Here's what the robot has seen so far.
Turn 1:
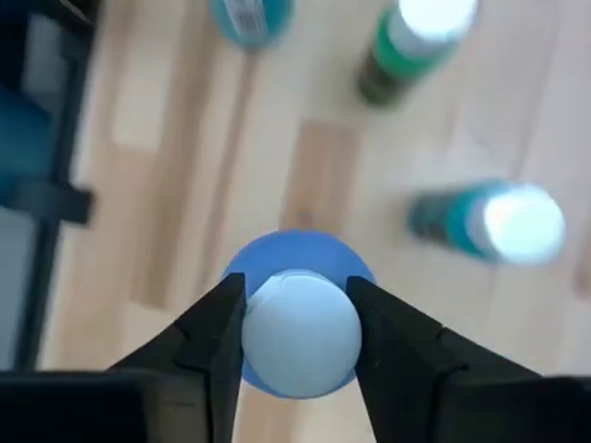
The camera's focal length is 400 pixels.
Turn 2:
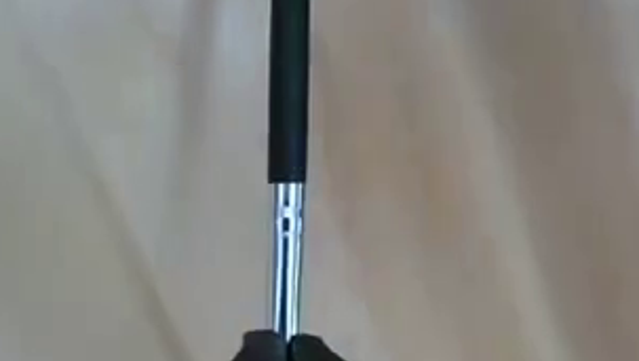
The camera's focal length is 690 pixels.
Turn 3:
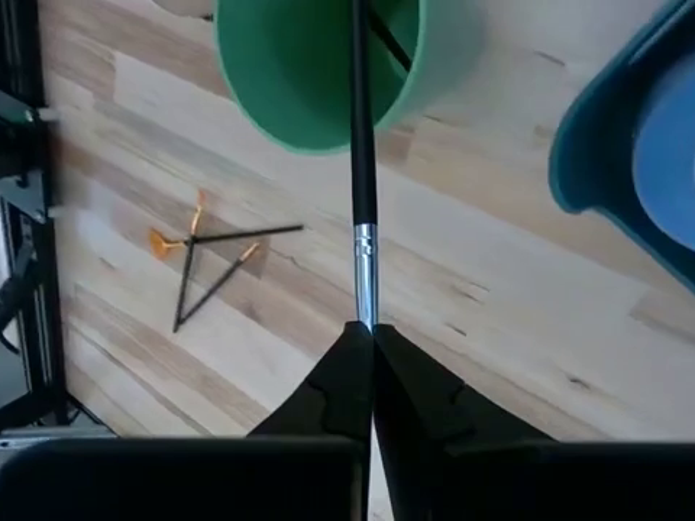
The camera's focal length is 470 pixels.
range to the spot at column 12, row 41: 16.8 inches.
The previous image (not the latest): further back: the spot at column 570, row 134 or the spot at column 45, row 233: The spot at column 570, row 134.
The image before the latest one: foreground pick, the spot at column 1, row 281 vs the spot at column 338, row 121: The spot at column 1, row 281.
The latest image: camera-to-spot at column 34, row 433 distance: 23.6 inches.
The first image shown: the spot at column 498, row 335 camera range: 10.0 inches.
